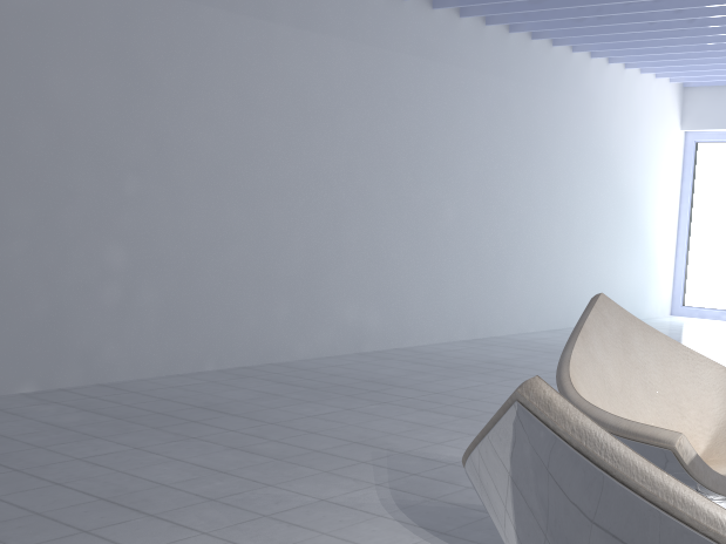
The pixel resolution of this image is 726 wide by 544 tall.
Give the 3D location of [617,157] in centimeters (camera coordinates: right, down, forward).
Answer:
(246, -110, 1008)

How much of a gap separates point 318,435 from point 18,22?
2.46 m

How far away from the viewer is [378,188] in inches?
287

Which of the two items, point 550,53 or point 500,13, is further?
point 550,53

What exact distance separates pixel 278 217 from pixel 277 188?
7.2 inches

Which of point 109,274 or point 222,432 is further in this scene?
point 109,274

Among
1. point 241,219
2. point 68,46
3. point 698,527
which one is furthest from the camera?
point 241,219

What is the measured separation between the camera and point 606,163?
9.93 m

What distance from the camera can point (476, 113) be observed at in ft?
26.8

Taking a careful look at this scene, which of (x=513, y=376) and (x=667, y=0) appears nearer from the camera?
(x=513, y=376)

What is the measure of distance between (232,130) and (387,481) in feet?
9.91

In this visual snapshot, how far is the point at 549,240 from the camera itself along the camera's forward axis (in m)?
9.20

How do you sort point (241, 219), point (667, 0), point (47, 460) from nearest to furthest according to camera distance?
point (47, 460), point (241, 219), point (667, 0)

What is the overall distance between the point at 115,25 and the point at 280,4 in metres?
1.26

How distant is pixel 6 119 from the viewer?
5.08 m

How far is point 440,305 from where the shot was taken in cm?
798

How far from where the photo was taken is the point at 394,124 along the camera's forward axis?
24.2ft

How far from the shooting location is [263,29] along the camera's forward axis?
250 inches

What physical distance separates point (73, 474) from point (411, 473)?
4.08 ft

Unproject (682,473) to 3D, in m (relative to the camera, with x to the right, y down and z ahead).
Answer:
(0.82, 0.52, 2.64)

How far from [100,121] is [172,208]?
66 centimetres

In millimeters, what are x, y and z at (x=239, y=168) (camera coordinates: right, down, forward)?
(-734, -615, 6271)

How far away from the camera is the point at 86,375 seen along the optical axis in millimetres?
5516
